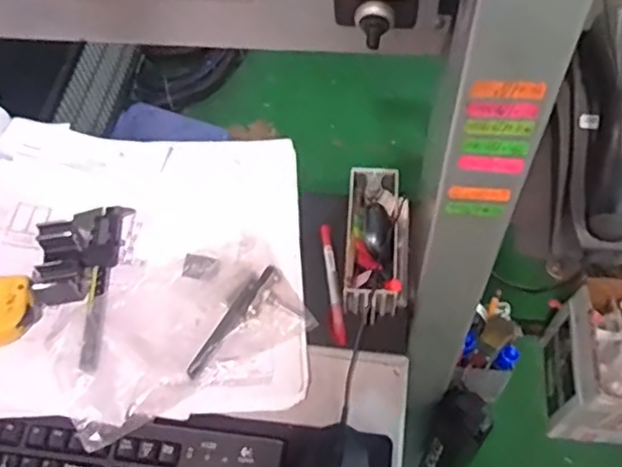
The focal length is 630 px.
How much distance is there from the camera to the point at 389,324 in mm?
637

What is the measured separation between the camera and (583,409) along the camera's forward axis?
4.572 feet

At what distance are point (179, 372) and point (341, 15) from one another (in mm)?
347

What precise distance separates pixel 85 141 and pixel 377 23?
434 mm

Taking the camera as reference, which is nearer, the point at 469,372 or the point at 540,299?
the point at 469,372

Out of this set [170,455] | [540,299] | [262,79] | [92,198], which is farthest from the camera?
[262,79]

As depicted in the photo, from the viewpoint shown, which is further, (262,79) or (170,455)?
(262,79)

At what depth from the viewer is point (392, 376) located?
602 millimetres

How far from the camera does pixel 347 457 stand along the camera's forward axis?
54.5cm

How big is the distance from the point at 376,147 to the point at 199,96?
67.1 centimetres

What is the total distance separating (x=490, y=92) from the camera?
1.275ft

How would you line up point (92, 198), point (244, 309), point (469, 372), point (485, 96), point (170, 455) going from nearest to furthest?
point (485, 96), point (170, 455), point (244, 309), point (92, 198), point (469, 372)

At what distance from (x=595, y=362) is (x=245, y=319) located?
97.8 cm

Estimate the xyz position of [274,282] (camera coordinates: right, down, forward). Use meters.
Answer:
(-0.038, 0.050, 0.646)

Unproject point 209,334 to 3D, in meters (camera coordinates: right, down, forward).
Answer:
(-0.096, 0.096, 0.603)

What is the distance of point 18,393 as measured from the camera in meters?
0.586

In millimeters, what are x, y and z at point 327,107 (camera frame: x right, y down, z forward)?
(60, -463, 2326)

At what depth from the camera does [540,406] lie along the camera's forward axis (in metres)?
1.596

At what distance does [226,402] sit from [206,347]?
0.054m

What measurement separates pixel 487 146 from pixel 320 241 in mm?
280

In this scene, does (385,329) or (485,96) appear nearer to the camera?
(485,96)

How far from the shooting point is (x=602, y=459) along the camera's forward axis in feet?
5.070

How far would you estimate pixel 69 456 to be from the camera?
56.1cm
